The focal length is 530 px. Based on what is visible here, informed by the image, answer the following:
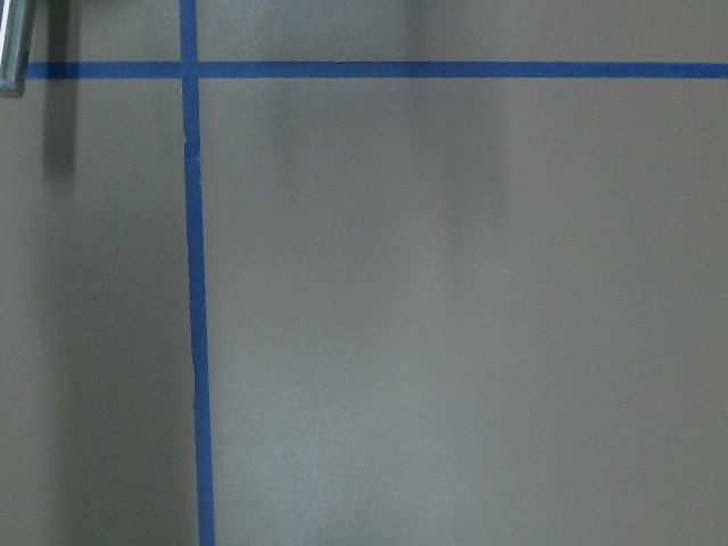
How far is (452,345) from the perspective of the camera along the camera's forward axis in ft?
1.118

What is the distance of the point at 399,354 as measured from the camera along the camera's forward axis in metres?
0.338

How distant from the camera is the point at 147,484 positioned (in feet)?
1.080

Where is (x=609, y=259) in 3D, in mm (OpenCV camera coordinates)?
(161, -7, 347)

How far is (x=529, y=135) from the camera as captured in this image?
0.338 metres

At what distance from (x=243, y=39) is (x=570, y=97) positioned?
0.209 metres

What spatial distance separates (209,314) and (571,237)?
23.7 centimetres

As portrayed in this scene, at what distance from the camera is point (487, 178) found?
33.7cm

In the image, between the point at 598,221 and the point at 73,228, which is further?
the point at 598,221

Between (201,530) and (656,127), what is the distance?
15.47 inches

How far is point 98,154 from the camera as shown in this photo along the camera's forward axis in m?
0.317

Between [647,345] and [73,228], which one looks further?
[647,345]

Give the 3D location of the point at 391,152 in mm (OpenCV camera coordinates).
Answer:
(17, -75, 332)

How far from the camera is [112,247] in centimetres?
32.1

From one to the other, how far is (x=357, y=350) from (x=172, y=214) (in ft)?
0.469

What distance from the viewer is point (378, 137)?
1.084 ft

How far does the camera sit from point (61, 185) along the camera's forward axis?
12.46 inches

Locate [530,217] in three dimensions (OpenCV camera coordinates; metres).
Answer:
(0.107, -0.035, 0.341)

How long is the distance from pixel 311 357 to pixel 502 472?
0.148 metres

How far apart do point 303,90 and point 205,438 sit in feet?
0.741
